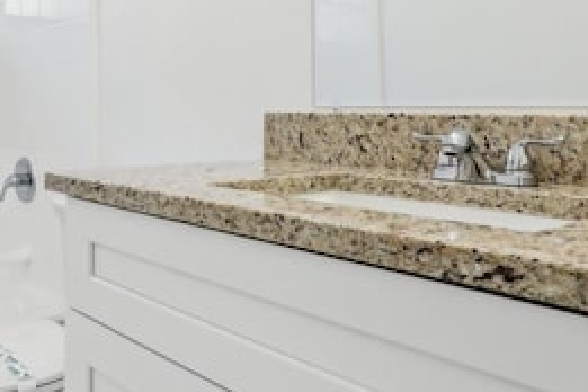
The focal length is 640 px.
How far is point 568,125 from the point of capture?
104 centimetres

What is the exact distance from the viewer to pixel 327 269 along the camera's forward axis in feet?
2.19

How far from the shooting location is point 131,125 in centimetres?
174

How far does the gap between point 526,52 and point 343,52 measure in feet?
1.07

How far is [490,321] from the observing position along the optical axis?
0.56 meters

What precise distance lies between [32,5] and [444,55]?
61.1 inches

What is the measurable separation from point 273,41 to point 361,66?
22cm

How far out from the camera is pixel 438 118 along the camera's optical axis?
3.76ft

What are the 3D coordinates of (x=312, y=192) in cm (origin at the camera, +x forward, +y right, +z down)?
(111, 2, -1)

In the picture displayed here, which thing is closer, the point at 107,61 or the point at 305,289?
the point at 305,289

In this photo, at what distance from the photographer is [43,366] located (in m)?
1.45

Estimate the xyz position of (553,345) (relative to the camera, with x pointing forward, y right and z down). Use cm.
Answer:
(54, 17, 10)

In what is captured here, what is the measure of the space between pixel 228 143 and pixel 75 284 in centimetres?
60

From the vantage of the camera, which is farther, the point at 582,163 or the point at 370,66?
the point at 370,66

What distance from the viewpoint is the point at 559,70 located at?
42.4 inches

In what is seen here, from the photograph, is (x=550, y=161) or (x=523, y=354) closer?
(x=523, y=354)

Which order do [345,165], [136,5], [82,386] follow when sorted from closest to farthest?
[82,386] → [345,165] → [136,5]

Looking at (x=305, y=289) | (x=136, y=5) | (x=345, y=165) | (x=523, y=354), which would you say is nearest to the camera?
(x=523, y=354)

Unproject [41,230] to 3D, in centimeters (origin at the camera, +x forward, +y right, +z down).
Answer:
(211, -86, 13)

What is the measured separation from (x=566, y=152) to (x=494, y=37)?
0.23 m

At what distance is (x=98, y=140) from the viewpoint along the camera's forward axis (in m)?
1.85

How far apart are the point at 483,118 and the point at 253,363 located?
1.90 ft

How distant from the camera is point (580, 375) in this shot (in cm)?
53
